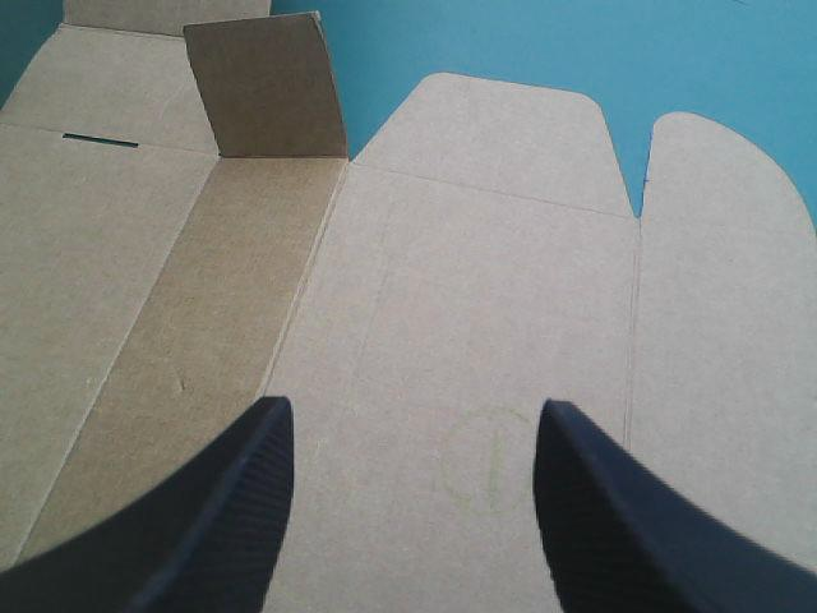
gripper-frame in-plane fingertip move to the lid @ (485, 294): 4.3 centimetres right, 6.4 centimetres down.
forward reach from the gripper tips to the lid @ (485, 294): 23.3 centimetres.
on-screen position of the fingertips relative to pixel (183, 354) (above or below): Below.
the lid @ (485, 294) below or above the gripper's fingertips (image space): Above.
